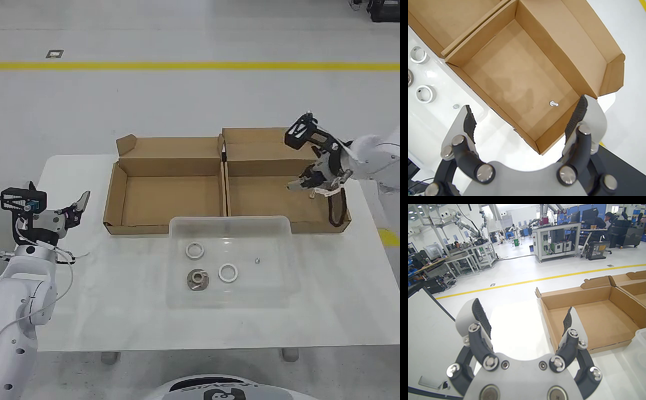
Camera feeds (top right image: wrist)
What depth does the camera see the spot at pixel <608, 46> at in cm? around 38.0cm
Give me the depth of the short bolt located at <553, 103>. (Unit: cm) around 33.0cm
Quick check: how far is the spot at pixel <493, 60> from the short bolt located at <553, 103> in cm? around 21.2cm
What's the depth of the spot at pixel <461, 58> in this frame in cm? around 26.3cm
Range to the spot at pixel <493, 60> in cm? around 30.4cm
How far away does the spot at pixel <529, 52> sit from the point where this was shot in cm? around 31.5cm
